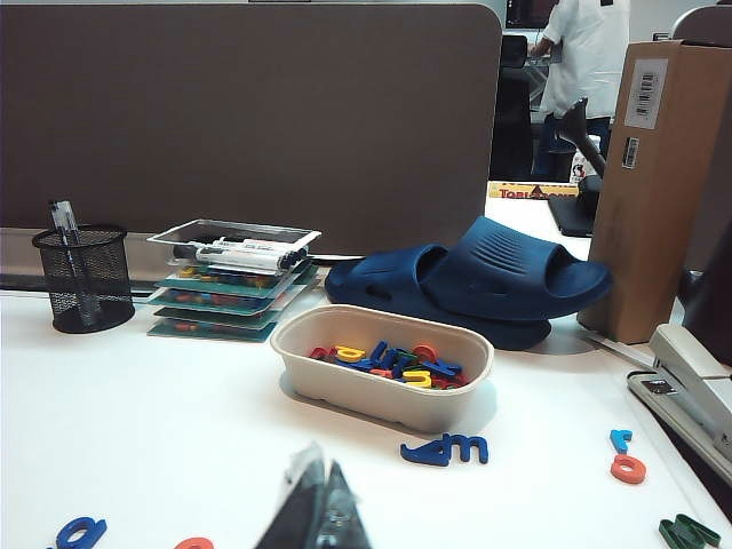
The true length of the blue slipper at <501, 273>, not its pixel size, is 14.7 centimetres.
The distance between the lens and the blue slipper at <501, 273> is 51.9 centimetres.
